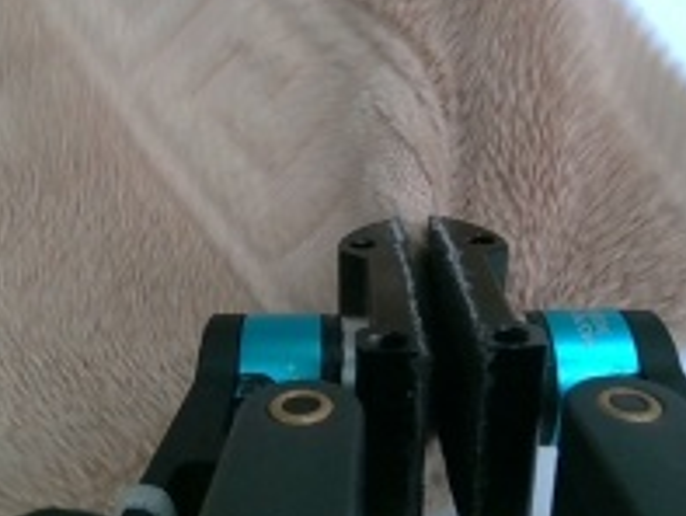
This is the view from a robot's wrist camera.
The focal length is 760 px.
Please tell me whether the point at (15, 54) or the point at (280, 472) is farther from the camera. Answer in JSON.
Answer: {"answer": "point at (15, 54)"}
I'd like to know the distance between the point at (555, 235) and the point at (461, 120). (Unit: meters) Answer in JSON.
Answer: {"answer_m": 0.025}
i need the depth for the point at (301, 409)
(Unit: meters) Answer in JSON.
Answer: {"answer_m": 0.073}
From the camera, how far is the point at (81, 437)? (Unit: meters) Answer in JSON.
Answer: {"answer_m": 0.118}
Depth estimate for the point at (555, 235), please. (Unit: meters) Answer in JSON.
Answer: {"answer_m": 0.108}
The point at (301, 409) is how far from the point at (43, 238)? (Unit: meters) Answer in JSON.
Answer: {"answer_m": 0.081}
